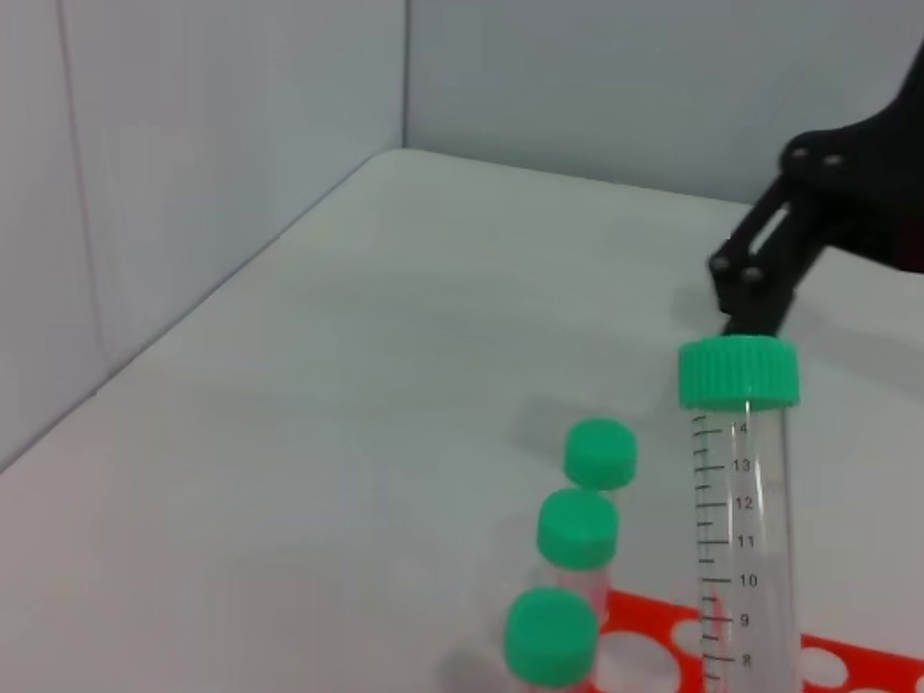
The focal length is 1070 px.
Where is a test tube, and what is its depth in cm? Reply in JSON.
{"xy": [550, 627], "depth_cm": 23.7}
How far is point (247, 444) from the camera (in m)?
0.478
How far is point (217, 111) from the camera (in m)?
0.553
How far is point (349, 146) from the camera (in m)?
0.736
